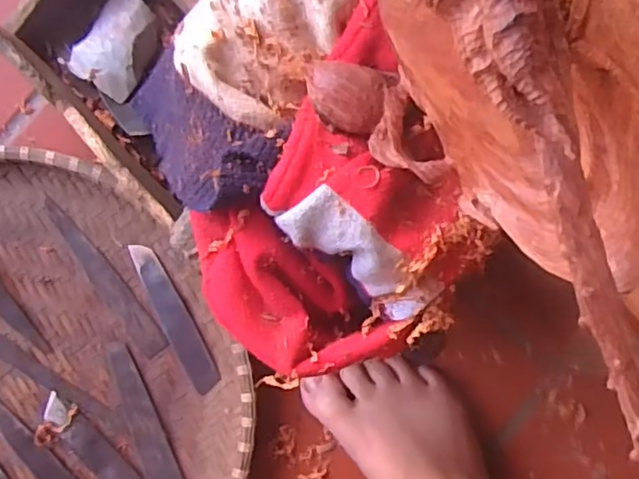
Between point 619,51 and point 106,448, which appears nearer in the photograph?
point 619,51

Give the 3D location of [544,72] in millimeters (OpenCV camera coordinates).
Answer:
(47, -35, 130)

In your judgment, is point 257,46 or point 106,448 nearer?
point 257,46

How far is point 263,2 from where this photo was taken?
267 millimetres

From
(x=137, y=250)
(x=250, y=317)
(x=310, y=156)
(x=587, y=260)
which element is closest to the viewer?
(x=587, y=260)

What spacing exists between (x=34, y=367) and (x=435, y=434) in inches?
11.16

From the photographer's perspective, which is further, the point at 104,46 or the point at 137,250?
the point at 137,250

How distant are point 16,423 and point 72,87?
0.24 meters

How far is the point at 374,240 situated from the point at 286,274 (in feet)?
0.17

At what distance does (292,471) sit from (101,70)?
0.30 meters

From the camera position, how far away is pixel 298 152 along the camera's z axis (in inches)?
9.78

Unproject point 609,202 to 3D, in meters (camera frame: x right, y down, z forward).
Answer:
(0.083, -0.011, 0.177)

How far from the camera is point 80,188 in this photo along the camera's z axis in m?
0.41

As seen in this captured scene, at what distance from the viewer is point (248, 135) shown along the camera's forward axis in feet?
0.86

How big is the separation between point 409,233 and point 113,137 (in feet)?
0.65

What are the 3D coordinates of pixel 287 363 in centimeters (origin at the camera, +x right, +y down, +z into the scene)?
(-1.5, 5.8, 27.8)

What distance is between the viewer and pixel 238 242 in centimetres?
27.1

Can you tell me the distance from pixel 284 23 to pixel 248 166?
70mm

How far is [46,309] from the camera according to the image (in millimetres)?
419

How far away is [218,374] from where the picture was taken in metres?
0.42

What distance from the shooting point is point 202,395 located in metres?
0.42

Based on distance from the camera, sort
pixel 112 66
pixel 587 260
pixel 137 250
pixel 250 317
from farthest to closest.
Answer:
pixel 137 250 → pixel 112 66 → pixel 250 317 → pixel 587 260

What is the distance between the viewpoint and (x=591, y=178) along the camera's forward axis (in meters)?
0.18
